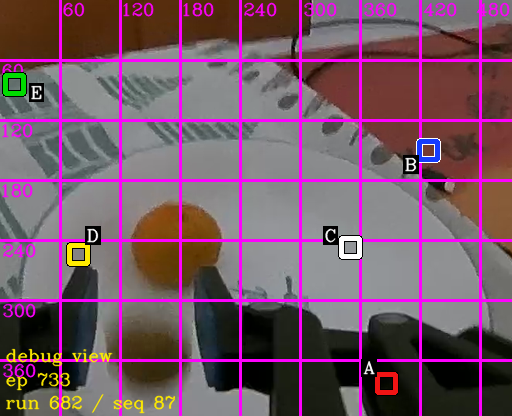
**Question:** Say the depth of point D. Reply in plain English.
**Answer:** From the look of it, point D is 26 centimeters from the camera.

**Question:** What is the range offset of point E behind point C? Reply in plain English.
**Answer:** Point E sits deeper in the scene than point C, by 12 centimeters.

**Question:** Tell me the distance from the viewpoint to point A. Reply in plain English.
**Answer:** Seen from the camera, point A lies at a depth of 9 centimeters.

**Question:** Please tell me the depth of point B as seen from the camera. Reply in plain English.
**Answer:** In camera coordinates, point B has a depth of 44 centimeters.

